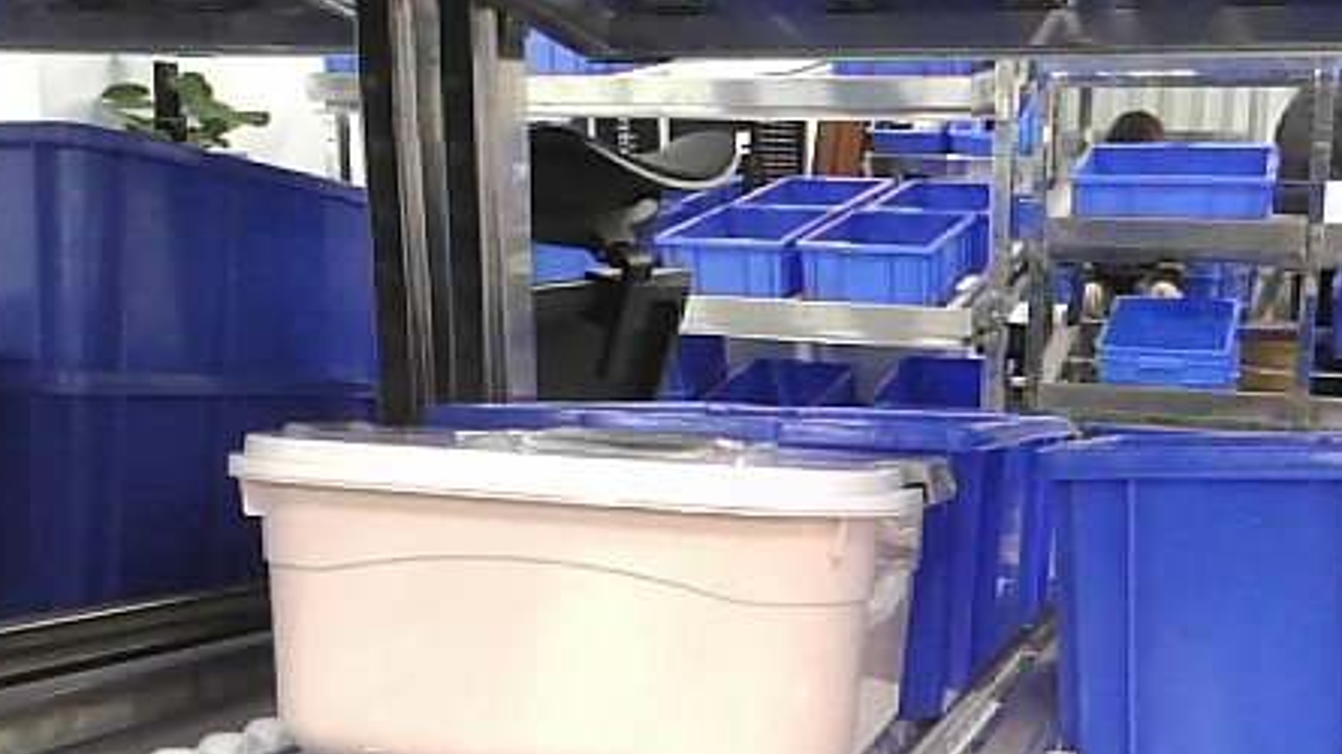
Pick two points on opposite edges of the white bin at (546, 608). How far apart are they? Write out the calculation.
Real size ≈ 28.1 cm
Edge pixels: (271, 600), (889, 618)
Size in the image = √((889 - 271)² + (618 - 600)²) = 618 px
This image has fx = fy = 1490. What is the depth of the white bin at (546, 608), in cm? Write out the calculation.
Depth = focal length × real size / size in the image = 1490 × 28.1 / 618 = 67.7 cm
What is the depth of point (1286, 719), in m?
0.683
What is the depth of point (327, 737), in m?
0.684
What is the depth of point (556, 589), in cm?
63.9
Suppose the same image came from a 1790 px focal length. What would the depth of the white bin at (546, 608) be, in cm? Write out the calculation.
Depth = focal length × real size / size in the image = 1790 × 28.1 / 618 = 81.4 cm
